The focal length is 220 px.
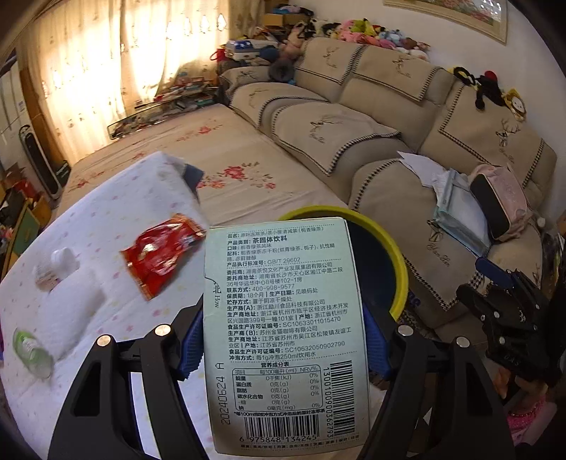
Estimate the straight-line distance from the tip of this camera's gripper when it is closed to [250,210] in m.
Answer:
0.889

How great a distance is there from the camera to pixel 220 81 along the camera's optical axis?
1790mm

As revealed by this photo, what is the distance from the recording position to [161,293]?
0.210 metres

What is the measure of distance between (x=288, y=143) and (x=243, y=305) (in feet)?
4.012

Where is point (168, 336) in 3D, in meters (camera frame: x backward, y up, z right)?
(-0.067, -0.038, -0.042)

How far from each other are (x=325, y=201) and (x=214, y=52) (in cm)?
226.2

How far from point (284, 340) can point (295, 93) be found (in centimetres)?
169.1

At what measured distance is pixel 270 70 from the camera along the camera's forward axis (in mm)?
1574

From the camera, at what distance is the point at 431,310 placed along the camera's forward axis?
67.6cm

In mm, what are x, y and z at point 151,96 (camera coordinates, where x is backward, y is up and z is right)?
(-1813, 1588, -1510)

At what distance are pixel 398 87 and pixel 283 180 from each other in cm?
95.5

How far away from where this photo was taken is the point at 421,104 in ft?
2.979

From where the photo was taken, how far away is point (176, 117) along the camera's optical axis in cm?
179.8

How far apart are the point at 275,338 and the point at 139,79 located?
281.1cm

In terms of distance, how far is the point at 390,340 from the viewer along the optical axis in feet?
0.220

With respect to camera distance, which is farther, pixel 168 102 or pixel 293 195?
pixel 168 102

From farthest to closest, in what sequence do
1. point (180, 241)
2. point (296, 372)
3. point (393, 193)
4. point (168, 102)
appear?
point (168, 102) > point (393, 193) > point (180, 241) > point (296, 372)

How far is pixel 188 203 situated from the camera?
0.947 ft

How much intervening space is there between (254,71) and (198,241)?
6.465 ft

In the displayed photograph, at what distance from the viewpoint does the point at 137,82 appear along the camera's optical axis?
1601mm

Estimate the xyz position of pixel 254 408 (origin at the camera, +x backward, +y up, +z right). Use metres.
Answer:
(-0.062, -0.066, -0.010)

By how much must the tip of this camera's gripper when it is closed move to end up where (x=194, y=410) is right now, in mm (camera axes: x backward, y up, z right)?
(-7, -129, -80)

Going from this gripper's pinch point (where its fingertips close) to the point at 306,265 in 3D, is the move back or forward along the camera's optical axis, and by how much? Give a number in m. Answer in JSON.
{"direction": "back", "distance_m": 0.037}

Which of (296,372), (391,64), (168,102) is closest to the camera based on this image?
(296,372)

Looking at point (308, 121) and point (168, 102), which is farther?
point (168, 102)

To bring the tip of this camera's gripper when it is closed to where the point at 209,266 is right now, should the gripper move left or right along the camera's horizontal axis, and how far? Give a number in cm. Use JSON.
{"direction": "left", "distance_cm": 3.3}

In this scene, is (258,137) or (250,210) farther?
(258,137)
